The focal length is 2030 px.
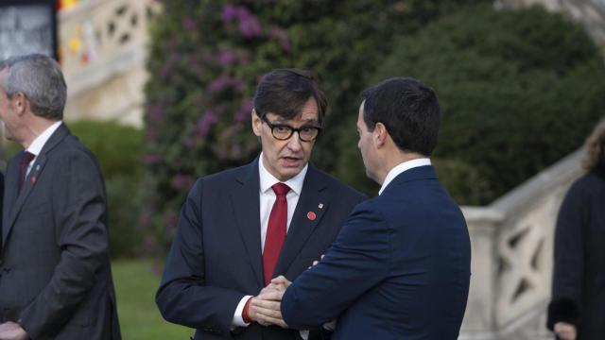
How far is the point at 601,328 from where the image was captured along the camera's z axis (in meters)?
9.88

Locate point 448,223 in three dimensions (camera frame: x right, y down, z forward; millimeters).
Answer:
(475, 174, 6582)

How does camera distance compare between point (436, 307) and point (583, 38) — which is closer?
point (436, 307)

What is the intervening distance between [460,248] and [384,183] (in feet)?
1.12

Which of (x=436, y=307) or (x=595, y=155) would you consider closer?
(x=436, y=307)

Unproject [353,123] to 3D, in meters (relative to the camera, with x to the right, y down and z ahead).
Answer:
(0.46, -0.42, 18.23)

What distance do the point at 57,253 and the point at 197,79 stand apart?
12455mm

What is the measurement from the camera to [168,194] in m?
21.9

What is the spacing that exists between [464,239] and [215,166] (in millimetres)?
14136

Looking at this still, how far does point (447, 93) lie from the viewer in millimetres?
16323

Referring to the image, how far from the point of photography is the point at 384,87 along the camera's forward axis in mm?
6605

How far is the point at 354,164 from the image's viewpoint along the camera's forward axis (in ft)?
54.7

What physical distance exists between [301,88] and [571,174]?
306 inches

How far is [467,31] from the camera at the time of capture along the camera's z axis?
18.1m

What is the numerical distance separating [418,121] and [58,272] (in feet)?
7.02

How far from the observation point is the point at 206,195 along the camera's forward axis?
740 cm

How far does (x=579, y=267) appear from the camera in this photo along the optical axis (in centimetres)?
994

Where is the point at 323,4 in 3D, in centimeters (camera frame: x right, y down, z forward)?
(21, -163, 1993)

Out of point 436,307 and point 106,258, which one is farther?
point 106,258

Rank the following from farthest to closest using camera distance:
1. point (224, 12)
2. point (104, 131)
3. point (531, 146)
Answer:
point (104, 131) → point (224, 12) → point (531, 146)

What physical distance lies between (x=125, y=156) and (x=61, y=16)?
922 cm

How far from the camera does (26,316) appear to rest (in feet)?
26.8

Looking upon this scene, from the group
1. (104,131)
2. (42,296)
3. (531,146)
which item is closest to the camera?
(42,296)
